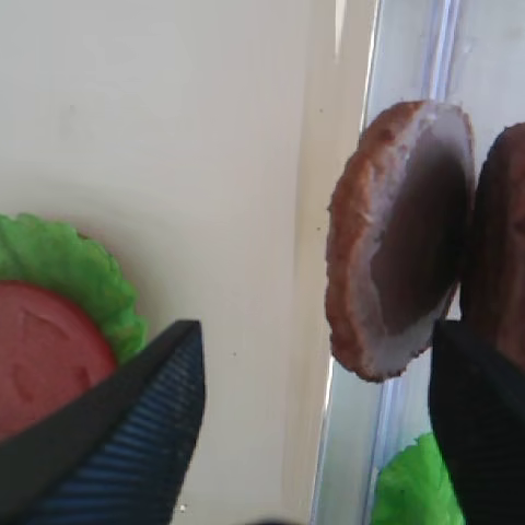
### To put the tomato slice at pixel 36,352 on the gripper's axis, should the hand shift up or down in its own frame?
Down

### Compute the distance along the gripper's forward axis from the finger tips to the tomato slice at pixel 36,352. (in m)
0.088 meters

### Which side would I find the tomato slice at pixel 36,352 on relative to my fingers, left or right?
Left

